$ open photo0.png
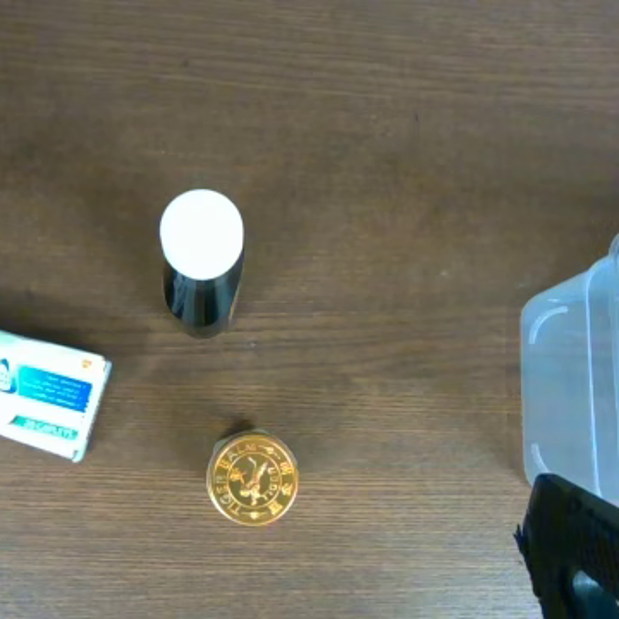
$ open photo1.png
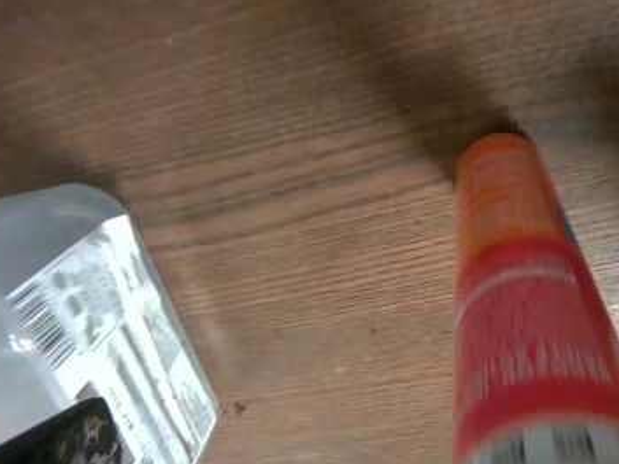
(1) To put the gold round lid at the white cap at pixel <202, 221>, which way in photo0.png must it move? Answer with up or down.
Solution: Up
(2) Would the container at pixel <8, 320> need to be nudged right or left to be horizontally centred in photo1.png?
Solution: Right
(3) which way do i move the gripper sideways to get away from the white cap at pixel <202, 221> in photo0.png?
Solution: Right
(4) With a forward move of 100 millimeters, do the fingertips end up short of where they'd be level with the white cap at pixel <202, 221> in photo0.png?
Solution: Yes
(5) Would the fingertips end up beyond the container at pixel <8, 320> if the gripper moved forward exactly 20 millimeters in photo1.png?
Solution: No
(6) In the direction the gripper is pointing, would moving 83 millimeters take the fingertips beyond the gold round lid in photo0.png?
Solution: No
